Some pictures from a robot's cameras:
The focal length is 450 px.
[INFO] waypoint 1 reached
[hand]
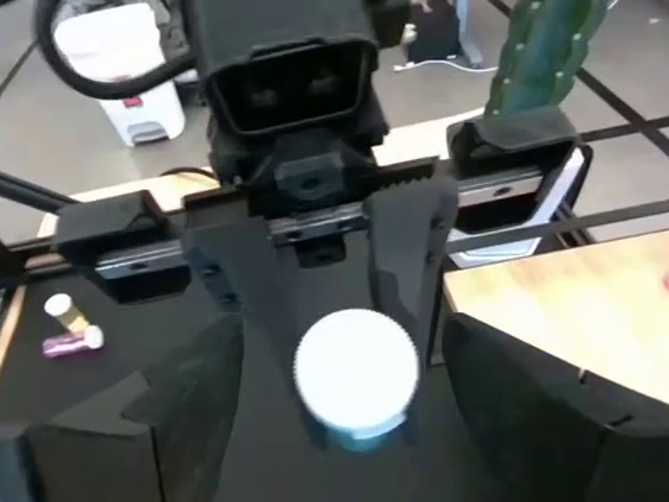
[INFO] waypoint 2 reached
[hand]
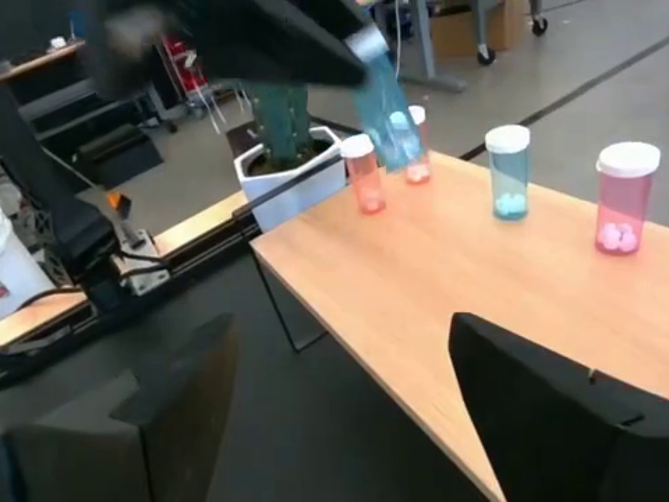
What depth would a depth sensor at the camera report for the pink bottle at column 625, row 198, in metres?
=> Close to 0.25 meters.
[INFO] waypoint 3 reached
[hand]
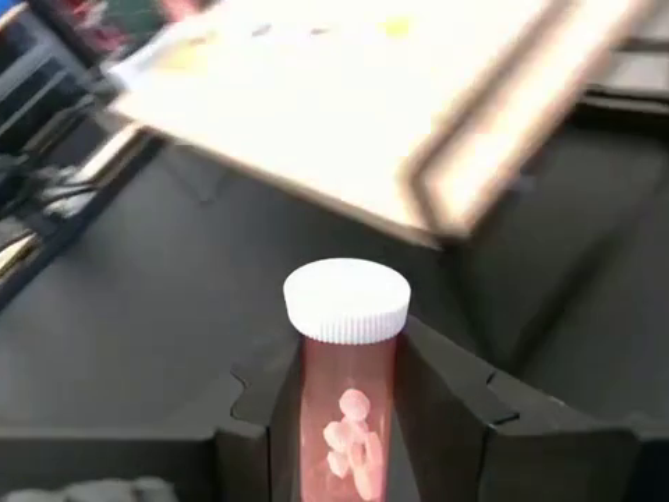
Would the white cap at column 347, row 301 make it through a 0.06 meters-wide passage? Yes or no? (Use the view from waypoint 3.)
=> Yes.
